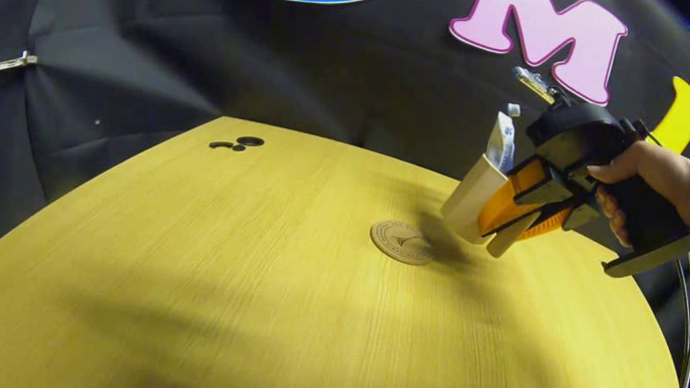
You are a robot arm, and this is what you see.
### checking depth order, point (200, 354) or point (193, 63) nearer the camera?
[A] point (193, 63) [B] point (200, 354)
B

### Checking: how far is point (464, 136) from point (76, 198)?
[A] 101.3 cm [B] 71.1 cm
B

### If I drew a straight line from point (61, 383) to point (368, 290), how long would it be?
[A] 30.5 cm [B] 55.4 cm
A

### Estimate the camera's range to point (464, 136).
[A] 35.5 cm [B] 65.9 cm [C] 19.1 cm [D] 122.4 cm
B

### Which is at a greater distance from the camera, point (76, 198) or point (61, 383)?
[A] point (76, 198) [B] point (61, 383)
A

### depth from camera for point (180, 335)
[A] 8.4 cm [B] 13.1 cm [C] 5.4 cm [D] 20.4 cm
D

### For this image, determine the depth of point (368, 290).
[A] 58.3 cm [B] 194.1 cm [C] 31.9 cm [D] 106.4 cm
C

